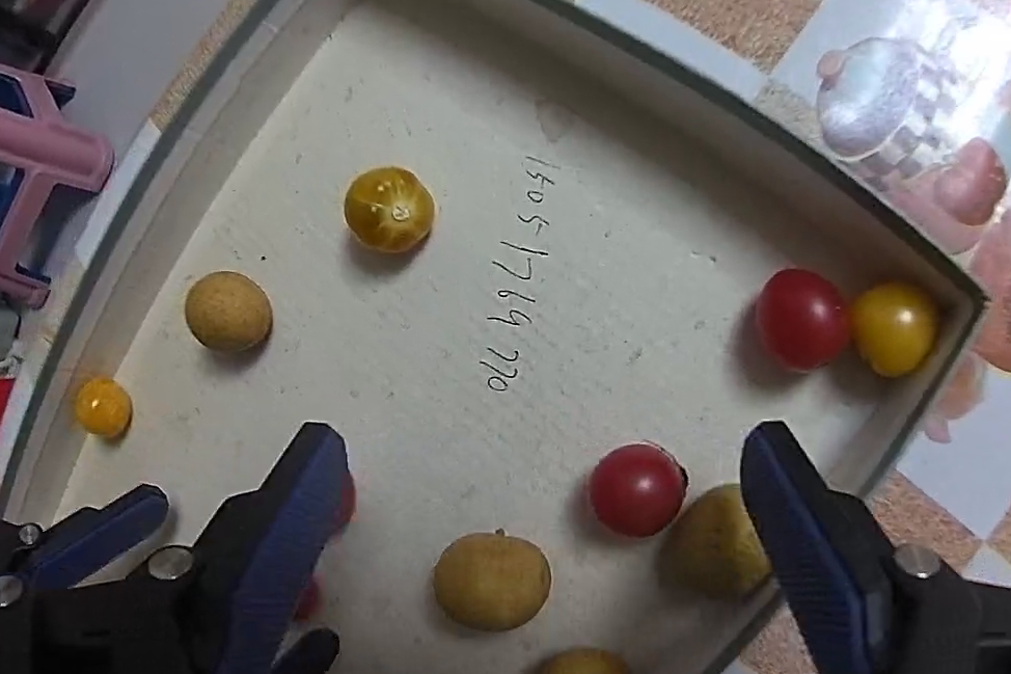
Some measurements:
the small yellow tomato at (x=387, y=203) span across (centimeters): 2.4
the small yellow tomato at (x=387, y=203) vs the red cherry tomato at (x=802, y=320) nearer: red cherry tomato
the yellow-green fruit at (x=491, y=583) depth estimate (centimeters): 13.4
